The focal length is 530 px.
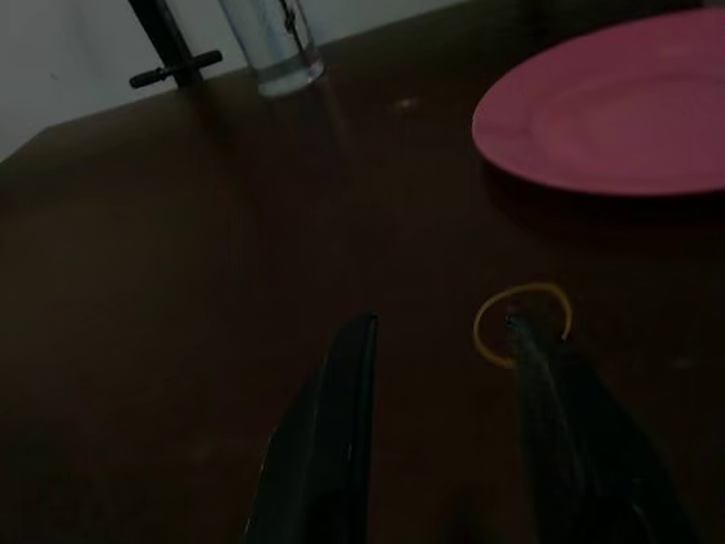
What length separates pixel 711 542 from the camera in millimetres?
120

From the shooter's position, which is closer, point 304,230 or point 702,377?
point 702,377

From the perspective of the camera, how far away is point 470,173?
0.289 m

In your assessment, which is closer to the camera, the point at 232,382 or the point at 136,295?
the point at 232,382

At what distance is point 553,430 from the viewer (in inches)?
2.94

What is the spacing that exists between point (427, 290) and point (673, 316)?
3.66 inches

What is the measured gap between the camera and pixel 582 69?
32.5cm

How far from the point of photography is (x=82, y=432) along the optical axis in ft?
0.765

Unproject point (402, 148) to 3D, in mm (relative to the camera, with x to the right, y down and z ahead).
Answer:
(27, -81, 343)

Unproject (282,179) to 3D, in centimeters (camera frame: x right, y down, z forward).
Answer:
(-5.7, -6.6, 37.5)

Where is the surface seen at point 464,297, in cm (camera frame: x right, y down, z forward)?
(4.2, 1.0, 21.2)

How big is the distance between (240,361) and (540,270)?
0.134m

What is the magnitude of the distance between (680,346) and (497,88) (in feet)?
0.666

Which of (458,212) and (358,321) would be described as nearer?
(358,321)

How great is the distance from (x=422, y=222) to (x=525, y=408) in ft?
0.616

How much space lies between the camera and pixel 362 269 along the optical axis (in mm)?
256

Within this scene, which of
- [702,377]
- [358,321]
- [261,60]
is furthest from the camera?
[261,60]

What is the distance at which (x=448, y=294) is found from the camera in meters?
0.218

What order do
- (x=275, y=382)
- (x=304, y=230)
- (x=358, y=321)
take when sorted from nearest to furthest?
(x=358, y=321)
(x=275, y=382)
(x=304, y=230)

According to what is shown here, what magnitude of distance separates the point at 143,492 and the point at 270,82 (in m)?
0.420

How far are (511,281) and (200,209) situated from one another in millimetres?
252

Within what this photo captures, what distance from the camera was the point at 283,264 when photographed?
28.6 cm

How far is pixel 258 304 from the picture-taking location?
0.264 m
